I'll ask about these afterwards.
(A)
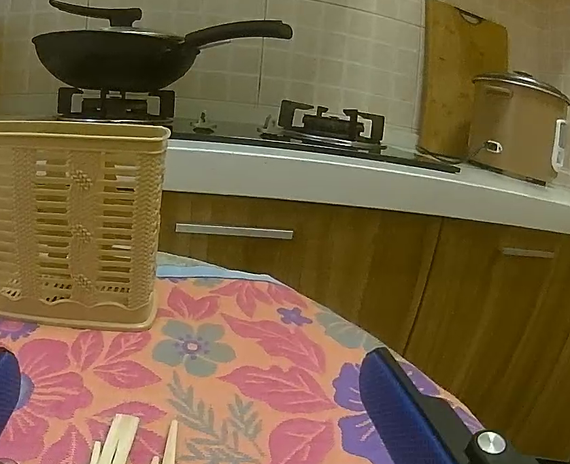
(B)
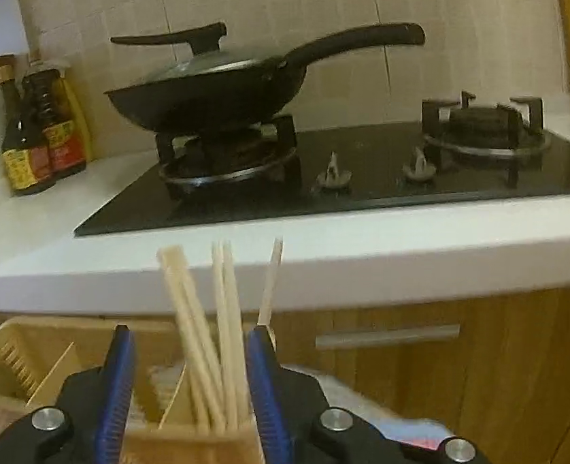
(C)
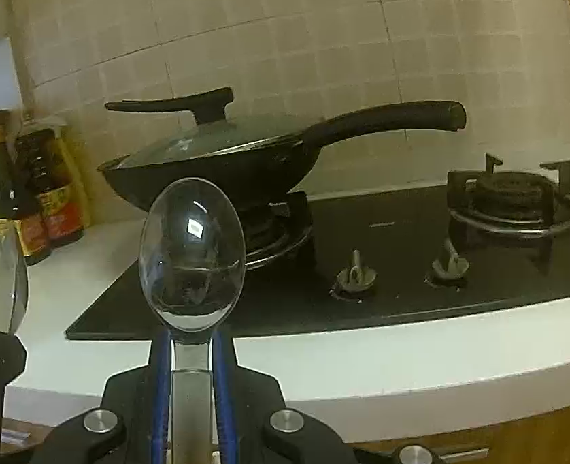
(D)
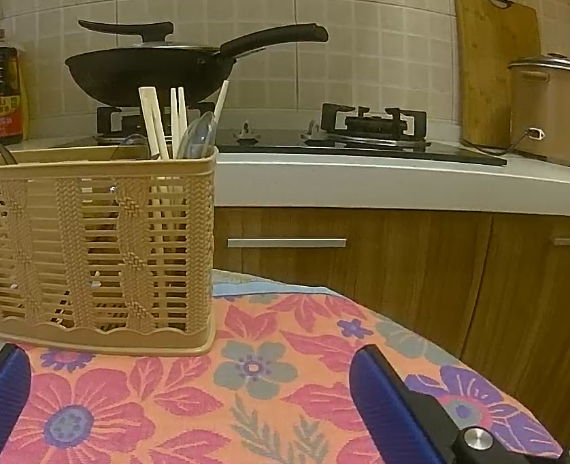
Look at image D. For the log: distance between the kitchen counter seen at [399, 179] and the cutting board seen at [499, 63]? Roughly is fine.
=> Around 839 mm.
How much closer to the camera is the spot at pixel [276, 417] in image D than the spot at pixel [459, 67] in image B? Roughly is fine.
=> 571 mm.
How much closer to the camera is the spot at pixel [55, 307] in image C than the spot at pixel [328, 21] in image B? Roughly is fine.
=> 311 mm.
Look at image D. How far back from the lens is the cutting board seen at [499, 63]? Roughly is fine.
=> Around 1027 mm.
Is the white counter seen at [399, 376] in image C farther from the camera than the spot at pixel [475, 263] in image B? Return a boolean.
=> False
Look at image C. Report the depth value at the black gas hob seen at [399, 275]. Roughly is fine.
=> Around 438 mm.
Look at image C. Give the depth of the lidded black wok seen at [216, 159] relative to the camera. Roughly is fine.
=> Around 427 mm.
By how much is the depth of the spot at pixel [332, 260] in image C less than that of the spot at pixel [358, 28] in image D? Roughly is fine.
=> 490 mm.
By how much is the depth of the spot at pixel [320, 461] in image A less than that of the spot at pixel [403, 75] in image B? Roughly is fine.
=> 623 mm.
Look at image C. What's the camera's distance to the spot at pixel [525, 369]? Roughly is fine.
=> Around 271 mm.
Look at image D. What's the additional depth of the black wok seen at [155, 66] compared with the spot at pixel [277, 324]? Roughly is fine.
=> Around 252 mm.
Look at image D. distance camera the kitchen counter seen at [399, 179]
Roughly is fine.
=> Around 491 mm.
